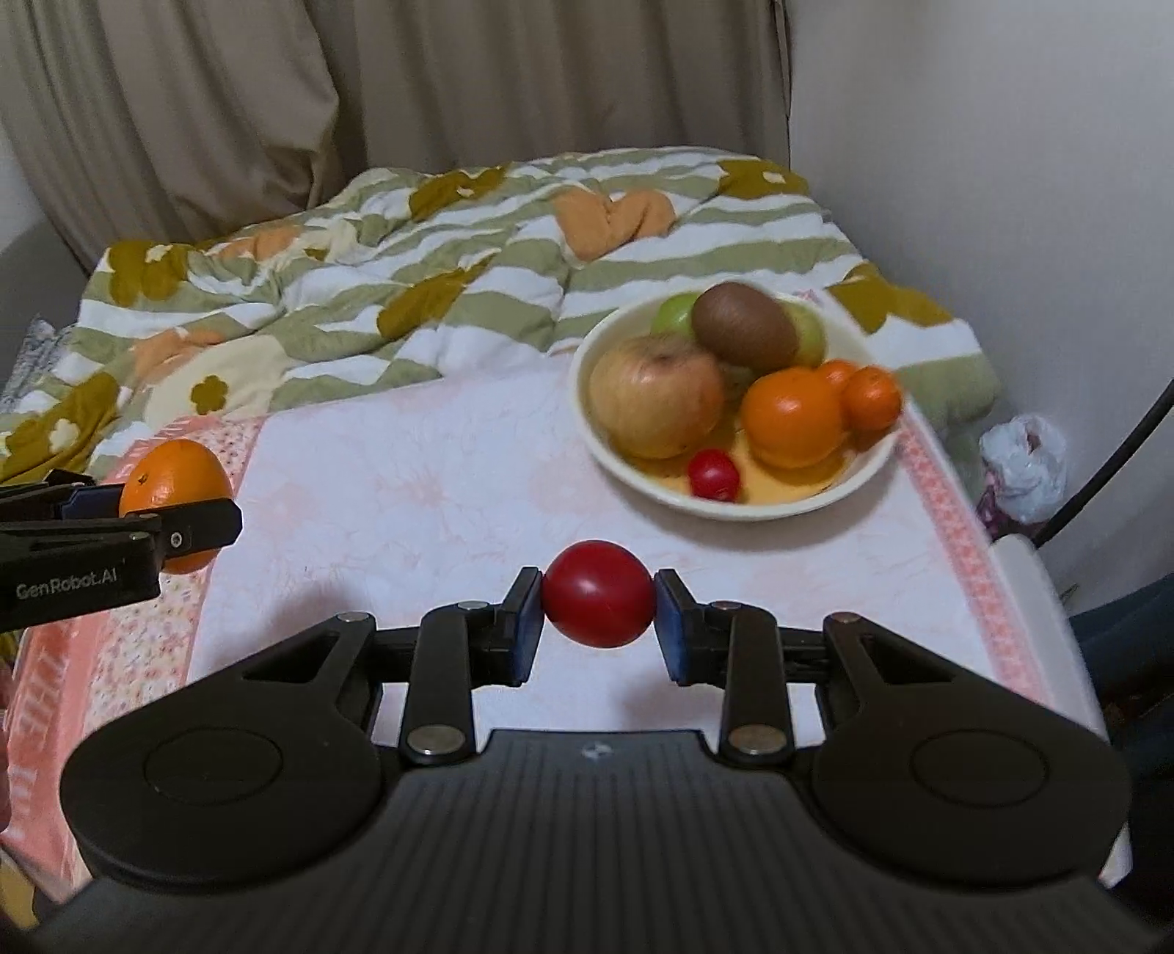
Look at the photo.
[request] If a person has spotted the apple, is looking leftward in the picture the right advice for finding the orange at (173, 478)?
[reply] Yes.
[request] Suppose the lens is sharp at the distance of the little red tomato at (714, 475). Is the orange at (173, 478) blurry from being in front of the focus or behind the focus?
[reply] In front of the focus.
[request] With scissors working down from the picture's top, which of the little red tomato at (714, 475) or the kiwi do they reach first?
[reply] The kiwi.
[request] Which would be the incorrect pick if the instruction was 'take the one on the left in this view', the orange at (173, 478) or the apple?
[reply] The apple.
